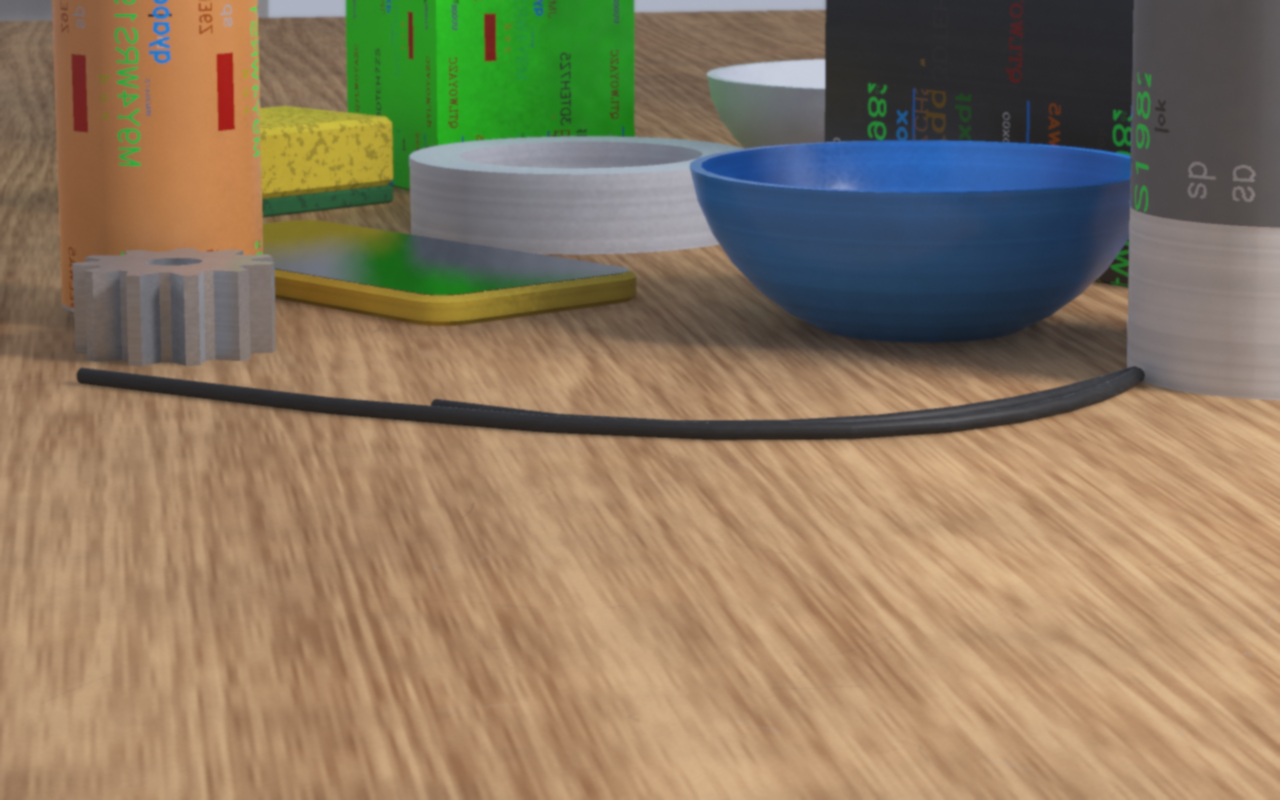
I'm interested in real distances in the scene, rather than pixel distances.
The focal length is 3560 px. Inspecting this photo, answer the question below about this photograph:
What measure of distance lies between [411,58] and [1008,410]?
1.522 ft

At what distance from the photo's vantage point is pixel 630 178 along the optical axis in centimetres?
106.2

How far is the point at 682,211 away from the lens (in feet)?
3.514

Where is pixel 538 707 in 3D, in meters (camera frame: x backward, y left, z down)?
(-0.557, 0.016, 0.048)

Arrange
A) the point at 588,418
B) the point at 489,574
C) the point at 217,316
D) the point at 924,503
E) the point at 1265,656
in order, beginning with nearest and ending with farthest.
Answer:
the point at 1265,656 → the point at 489,574 → the point at 924,503 → the point at 588,418 → the point at 217,316

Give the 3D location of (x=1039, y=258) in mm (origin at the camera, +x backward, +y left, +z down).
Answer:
(-876, -98, -35)

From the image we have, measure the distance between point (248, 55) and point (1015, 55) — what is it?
22.9cm

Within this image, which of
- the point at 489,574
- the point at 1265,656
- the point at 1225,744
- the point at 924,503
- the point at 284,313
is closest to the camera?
the point at 1225,744

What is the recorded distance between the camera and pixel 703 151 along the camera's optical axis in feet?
3.670

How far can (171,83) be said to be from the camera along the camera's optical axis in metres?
0.909

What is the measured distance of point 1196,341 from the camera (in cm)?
82.6

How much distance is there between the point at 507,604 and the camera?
2.051 feet

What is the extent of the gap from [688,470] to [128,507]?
0.384ft

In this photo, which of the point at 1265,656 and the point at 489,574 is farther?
the point at 489,574

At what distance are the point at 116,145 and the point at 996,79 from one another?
10.38 inches

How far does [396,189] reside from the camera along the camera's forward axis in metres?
1.224

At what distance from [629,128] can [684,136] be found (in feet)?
0.542

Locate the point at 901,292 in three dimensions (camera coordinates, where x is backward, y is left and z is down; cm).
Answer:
(-87.8, -6.4, -2.6)

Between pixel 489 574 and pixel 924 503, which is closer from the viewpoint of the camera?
pixel 489 574

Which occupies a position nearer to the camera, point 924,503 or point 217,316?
point 924,503

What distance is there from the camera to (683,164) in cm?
108.3

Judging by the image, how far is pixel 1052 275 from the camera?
884 mm

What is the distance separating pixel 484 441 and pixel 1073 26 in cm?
29.5
